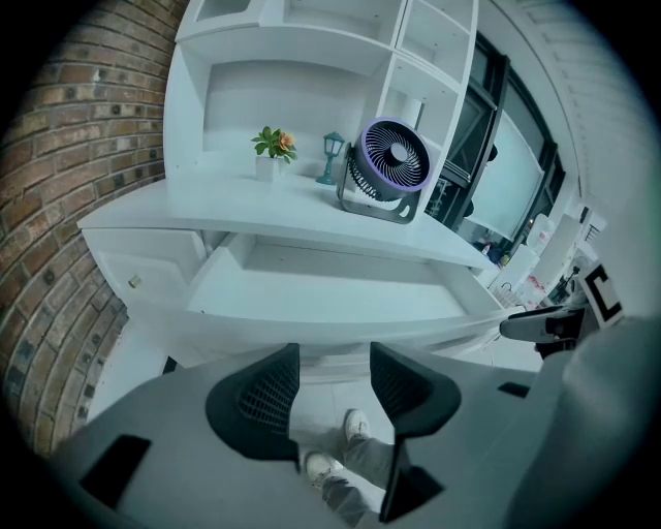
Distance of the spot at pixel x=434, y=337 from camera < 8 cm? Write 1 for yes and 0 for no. 0
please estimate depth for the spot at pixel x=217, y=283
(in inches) 7.3 in
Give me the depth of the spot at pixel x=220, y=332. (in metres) 0.090 m
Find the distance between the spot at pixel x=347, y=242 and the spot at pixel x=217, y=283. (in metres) 0.187 m
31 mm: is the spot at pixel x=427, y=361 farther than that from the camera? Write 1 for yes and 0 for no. 1
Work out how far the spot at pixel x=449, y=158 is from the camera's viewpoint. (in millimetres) 1065 mm
